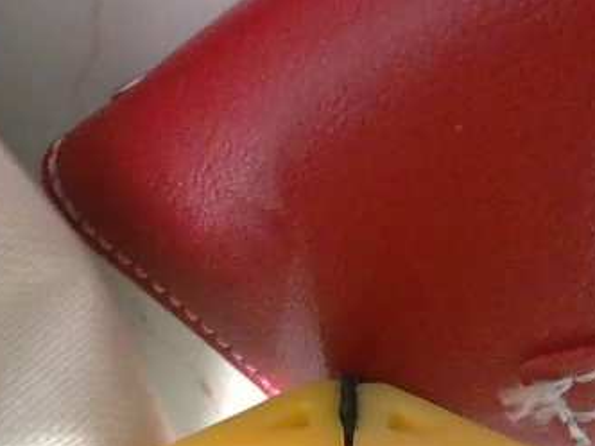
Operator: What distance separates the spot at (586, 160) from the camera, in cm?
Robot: 7.1 cm.
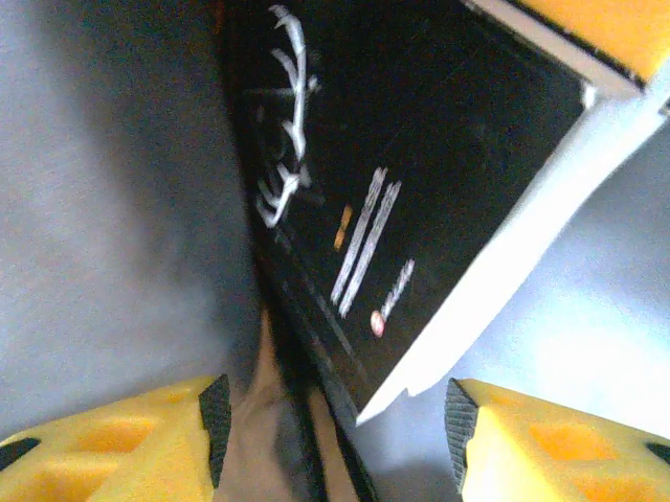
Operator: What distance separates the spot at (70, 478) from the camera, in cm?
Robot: 6.0 cm.
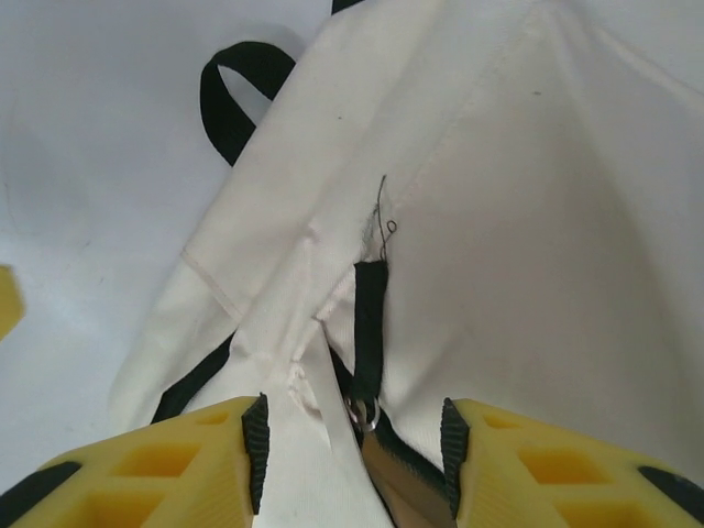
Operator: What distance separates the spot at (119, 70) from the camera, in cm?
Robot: 24.7 cm.
